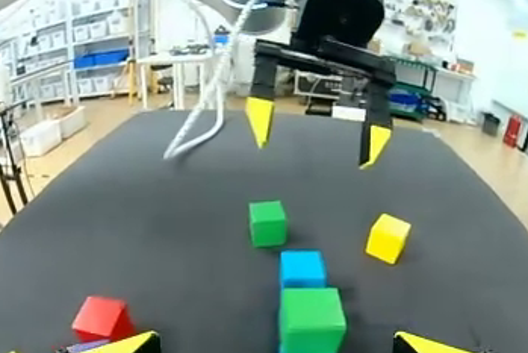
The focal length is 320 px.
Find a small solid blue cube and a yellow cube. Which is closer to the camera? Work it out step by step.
Small solid blue cube: pixel (300, 267), depth ≈ 23.3 cm
Yellow cube: pixel (388, 235), depth ≈ 28.0 cm
Compare the depths: 23.3 < 28.0
Closer to the camera: small solid blue cube
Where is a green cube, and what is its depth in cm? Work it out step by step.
Location: (310, 315)
Opposite edges: (280, 323), (345, 323)
Span in the image = 345 - 280 = 65 px
Real span ≈ 3.3 cm
Distance = focal length * real span / span in the image = 320 * 3.3 / 65 = 16.2 cm
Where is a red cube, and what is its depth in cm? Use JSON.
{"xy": [102, 318], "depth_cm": 17.3}
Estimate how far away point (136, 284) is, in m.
0.241
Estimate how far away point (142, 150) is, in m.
0.457
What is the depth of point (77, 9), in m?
3.017
